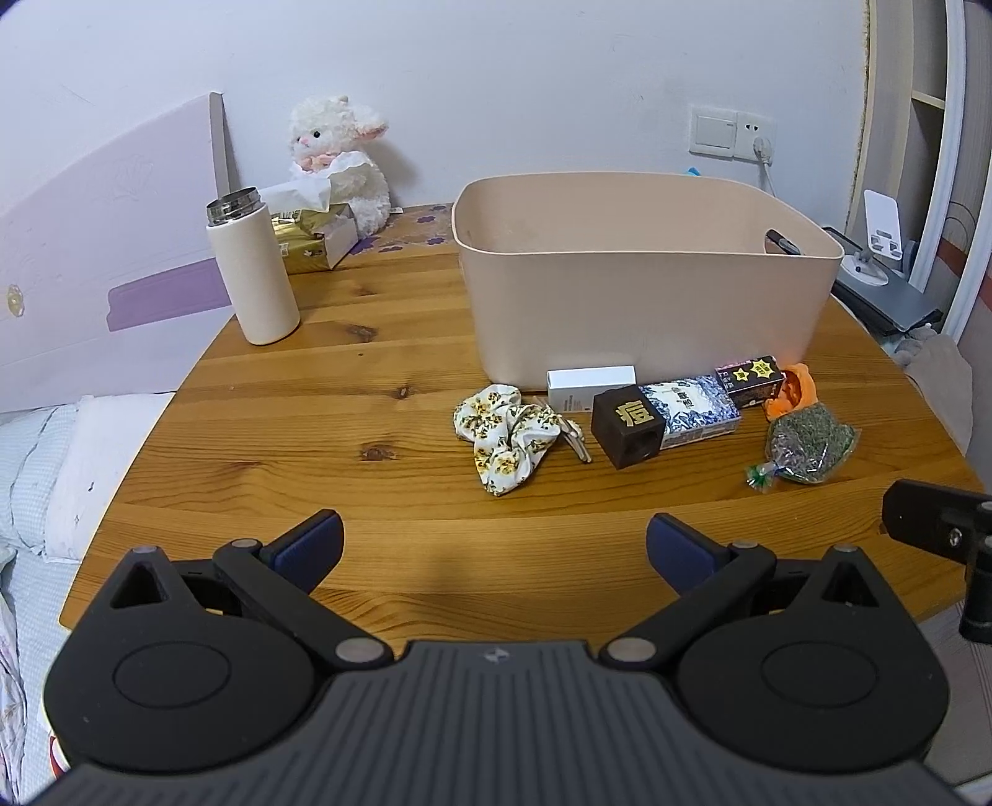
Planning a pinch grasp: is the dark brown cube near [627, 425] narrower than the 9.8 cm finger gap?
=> yes
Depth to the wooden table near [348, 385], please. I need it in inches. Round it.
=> 14
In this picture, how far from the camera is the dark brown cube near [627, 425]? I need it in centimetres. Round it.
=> 27
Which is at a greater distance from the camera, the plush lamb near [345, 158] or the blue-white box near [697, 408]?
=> plush lamb
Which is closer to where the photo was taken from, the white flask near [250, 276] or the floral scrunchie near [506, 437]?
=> floral scrunchie
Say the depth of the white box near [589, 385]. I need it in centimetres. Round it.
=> 30
